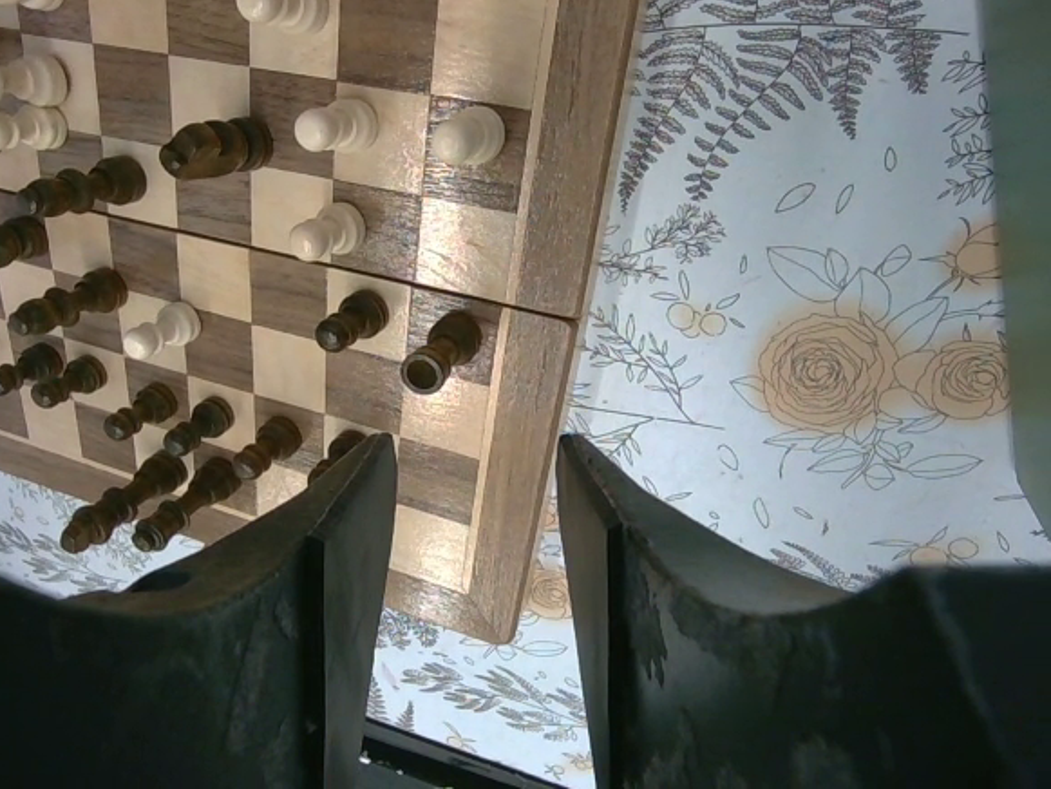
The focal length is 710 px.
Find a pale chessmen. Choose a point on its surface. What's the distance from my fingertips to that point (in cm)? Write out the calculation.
Where the fingertips would meet: at (470, 454), depth: about 14.9 cm
Pale chessmen: at (176, 326), depth: about 25.8 cm
Forward = object depth - fingertip depth = 25.8 - 14.9 = 10.9 cm
Right of the fingertips: about -10.9 cm
Down from the fingertips: about -3.2 cm
Total distance = sqrt(forward^2 + right^2 + down^2) = sqrt(10.9^2 + (-10.9)^2 + (-3.2)^2) = 15.7 cm
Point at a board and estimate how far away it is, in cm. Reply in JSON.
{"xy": [426, 38], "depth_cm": 20.2}
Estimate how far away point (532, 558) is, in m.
0.265
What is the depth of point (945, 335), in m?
0.212
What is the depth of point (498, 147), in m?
0.202
